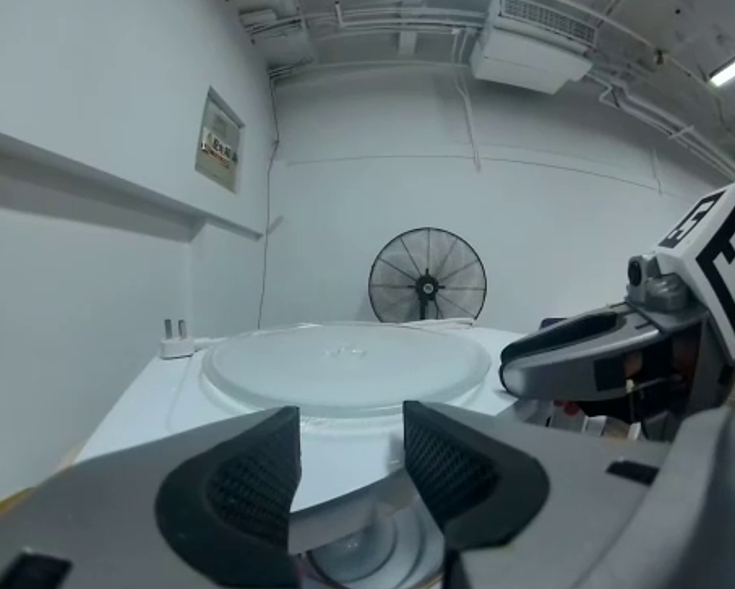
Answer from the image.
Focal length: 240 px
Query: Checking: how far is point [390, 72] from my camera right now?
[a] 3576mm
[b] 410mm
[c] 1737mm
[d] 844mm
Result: [c] 1737mm
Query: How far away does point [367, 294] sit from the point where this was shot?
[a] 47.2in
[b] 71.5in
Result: [b] 71.5in
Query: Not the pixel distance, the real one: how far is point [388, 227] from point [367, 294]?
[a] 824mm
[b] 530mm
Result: [b] 530mm
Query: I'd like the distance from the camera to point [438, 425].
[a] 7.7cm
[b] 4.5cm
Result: [a] 7.7cm
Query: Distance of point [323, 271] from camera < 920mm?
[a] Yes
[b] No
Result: [b] No
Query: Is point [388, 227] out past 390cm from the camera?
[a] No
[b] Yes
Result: [a] No
